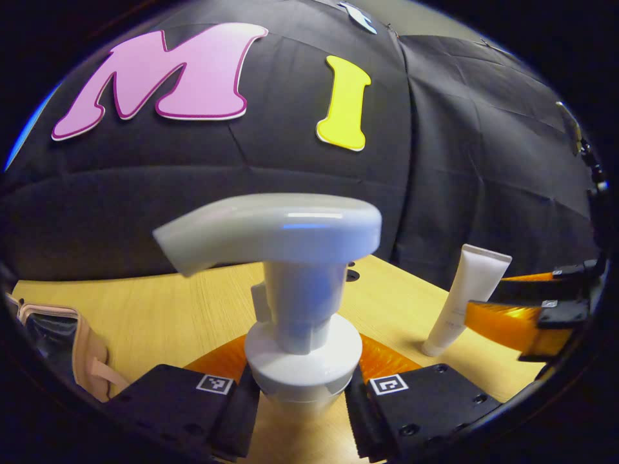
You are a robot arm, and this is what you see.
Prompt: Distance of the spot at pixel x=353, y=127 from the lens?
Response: That's 44.5 cm.

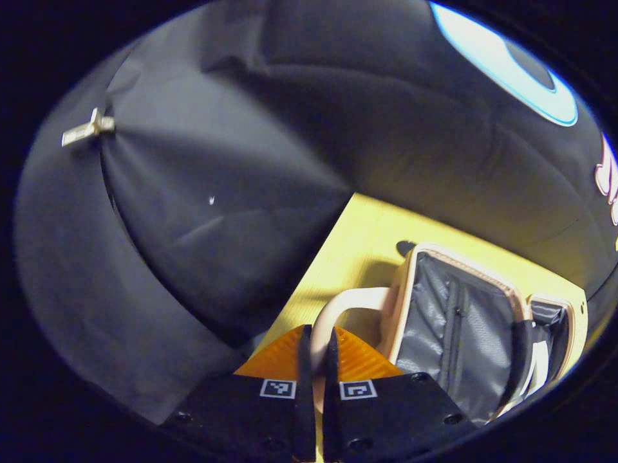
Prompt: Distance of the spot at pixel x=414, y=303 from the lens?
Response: That's 18.9 cm.

